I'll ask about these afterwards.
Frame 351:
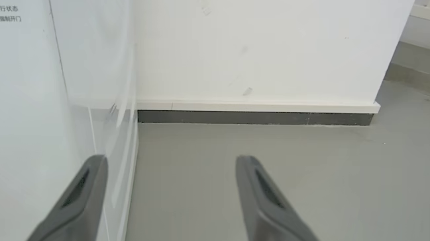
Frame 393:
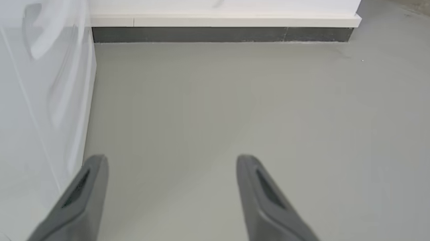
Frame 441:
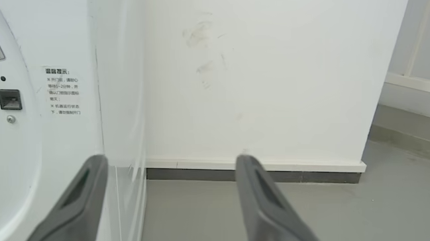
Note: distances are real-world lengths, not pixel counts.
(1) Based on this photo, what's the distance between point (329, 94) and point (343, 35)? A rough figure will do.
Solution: 16 cm
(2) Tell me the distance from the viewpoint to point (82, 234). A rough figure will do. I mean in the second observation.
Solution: 8 cm
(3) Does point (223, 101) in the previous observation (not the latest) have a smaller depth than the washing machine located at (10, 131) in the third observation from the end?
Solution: No
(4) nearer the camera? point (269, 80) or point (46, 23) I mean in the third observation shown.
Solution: Point (46, 23)
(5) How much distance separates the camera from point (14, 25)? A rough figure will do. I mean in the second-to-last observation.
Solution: 27 cm
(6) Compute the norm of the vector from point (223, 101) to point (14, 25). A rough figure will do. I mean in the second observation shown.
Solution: 51 cm
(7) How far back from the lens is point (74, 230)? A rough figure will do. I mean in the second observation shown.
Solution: 8 cm
